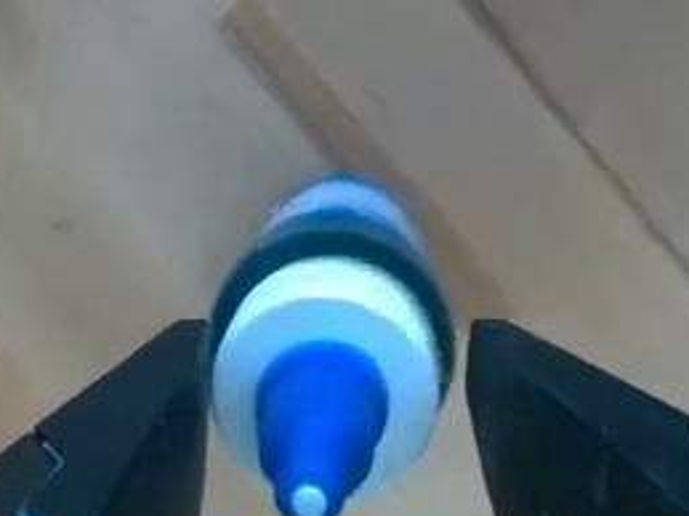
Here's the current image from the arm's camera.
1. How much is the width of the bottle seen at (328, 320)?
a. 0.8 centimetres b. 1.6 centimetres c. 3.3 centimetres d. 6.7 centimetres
c. 3.3 centimetres
